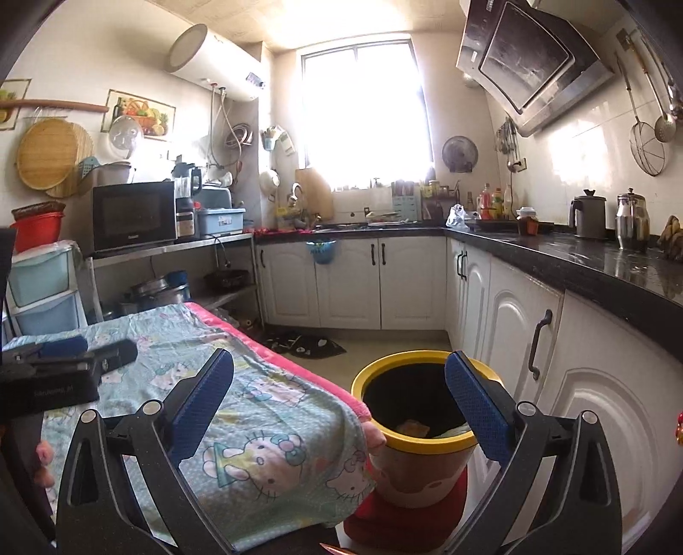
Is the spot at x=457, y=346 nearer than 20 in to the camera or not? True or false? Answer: False
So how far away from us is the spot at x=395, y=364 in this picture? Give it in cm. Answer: About 50.3 cm.
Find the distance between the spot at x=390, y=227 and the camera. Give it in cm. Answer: It's roughly 153.2 cm from the lens.
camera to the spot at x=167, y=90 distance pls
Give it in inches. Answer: Roughly 44.8 in.
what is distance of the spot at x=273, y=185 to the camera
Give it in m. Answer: 2.007 m, roughly.
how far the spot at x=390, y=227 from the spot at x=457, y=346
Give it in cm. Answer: Just about 78.8 cm.
